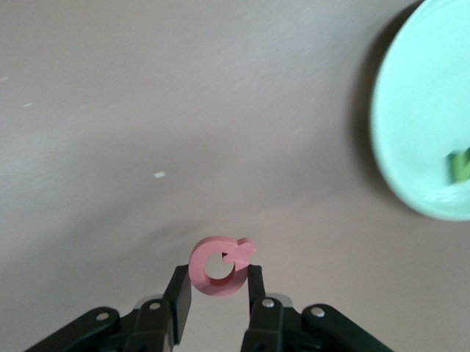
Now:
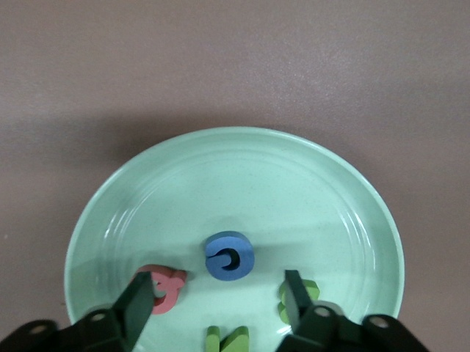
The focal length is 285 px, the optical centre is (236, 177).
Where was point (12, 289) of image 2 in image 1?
[301, 176]
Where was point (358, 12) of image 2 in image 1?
out of view
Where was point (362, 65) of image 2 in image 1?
out of view
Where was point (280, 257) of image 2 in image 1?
out of view
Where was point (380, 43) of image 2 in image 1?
out of view
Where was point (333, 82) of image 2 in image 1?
out of view
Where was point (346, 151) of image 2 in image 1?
out of view
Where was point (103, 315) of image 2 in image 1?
on the gripper
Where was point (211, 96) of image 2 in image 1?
out of view
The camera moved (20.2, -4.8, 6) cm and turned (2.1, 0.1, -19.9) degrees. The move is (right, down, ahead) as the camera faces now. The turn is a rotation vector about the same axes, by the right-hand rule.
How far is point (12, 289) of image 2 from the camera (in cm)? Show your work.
Same point in image 1: (301, 176)
Lens distortion: small
Without the rotation = (301, 176) rotated by (-2.1, -0.1, 19.9) degrees = (295, 208)
Disparity in x = 295 - 12 = 283 px
Pixels from centre = 295 - 236 = 59 px
Depth = (focal length * move right - pixels from centre * move ahead) / disparity = (285 * 20.2 - 59 * 6) / 283 = (5757 - 354) / 283 = 5403 / 283 = 19.1 cm
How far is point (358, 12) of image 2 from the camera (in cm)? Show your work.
Same point in image 1: out of view, so can't triangulate
Estimated depth ~ 15.6 cm
